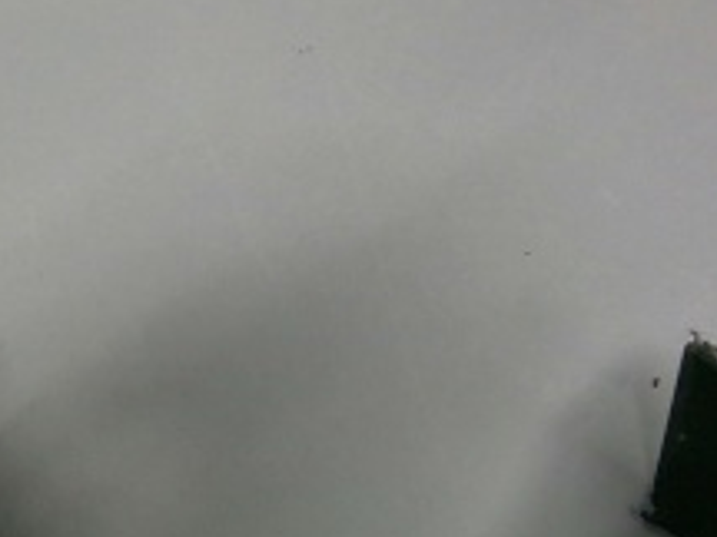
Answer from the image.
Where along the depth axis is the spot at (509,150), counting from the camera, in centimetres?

13.4 centimetres

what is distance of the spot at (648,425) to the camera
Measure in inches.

4.5 inches

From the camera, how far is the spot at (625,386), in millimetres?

116 millimetres

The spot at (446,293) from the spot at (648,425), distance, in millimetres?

35 millimetres

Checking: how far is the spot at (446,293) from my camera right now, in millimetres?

118 millimetres

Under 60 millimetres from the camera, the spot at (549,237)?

no

